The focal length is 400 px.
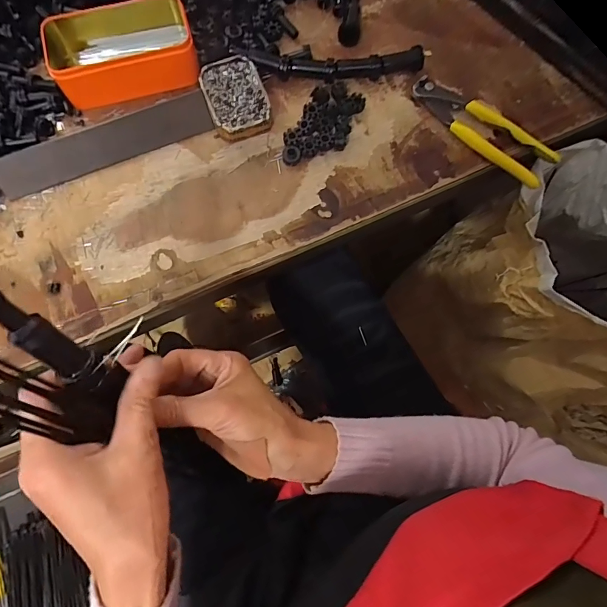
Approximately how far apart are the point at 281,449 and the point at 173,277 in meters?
0.20

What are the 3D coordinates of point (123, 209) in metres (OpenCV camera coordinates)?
(-0.181, -0.094, 0.400)

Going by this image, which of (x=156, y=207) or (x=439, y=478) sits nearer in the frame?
(x=439, y=478)

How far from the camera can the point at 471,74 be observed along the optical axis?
17.53 inches

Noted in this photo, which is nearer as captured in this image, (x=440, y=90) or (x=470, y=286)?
(x=440, y=90)

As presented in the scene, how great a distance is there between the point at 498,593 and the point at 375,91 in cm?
44.3

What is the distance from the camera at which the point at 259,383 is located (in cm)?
30.0

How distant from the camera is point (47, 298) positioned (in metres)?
0.37

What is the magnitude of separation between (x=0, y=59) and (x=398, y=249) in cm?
84.3

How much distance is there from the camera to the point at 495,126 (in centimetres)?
41.8

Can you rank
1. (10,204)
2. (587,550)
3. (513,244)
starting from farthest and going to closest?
(513,244)
(10,204)
(587,550)

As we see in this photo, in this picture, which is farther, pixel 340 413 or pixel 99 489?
pixel 340 413

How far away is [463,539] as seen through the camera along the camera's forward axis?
225mm

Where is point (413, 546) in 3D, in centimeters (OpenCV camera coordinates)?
(6.7, 14.7, 24.1)

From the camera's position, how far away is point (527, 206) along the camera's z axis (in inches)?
17.67

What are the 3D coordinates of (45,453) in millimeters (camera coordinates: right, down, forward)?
(-137, 79, 212)

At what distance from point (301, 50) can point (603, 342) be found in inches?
17.24

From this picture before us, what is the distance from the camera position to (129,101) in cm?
43.3

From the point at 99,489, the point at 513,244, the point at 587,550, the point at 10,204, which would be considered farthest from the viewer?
the point at 513,244

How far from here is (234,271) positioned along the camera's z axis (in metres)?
0.39

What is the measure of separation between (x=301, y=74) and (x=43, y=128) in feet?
0.90

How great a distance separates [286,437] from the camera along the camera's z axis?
0.926 feet

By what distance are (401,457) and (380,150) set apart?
0.30 m
